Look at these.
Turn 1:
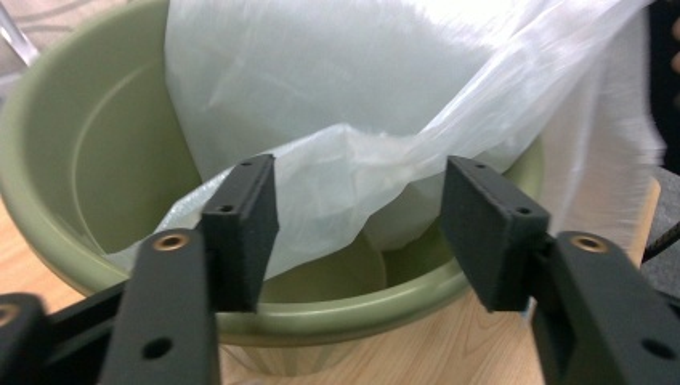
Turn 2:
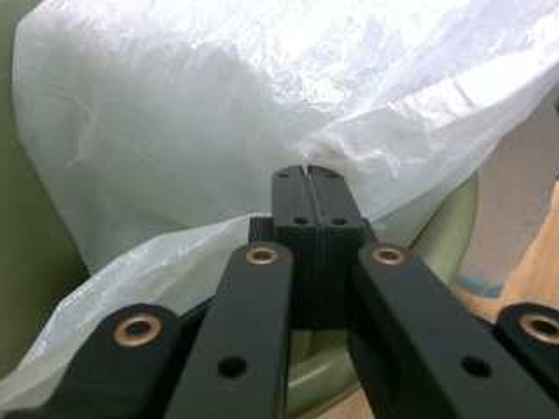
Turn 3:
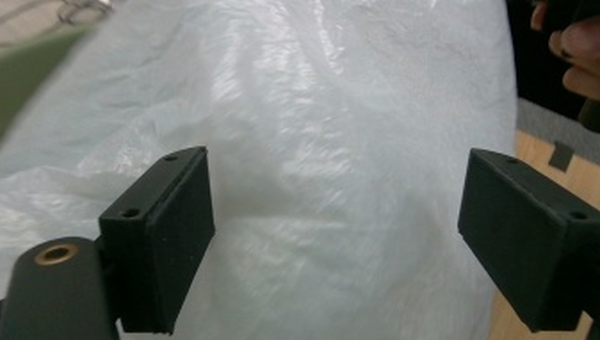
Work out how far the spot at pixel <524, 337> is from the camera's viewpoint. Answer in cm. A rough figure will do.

30 cm.

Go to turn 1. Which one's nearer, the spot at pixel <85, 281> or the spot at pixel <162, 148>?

The spot at pixel <85, 281>.

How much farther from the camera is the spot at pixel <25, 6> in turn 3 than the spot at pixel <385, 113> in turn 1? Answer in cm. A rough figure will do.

174 cm.

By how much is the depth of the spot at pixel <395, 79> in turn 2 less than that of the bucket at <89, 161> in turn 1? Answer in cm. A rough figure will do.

3 cm.

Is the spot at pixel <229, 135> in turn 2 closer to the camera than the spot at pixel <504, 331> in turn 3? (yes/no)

Yes.

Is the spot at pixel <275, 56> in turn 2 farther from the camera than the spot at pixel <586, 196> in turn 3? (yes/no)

No.

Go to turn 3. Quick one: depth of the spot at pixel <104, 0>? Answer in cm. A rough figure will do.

195 cm.

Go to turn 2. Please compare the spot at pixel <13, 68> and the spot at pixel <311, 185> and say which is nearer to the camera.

The spot at pixel <311, 185>.

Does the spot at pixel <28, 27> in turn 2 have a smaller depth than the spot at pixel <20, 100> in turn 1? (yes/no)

No.

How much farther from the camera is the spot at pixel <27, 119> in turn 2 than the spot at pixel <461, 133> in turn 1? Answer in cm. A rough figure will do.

5 cm.

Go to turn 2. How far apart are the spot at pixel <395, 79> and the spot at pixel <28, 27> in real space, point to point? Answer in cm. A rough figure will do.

17 cm.

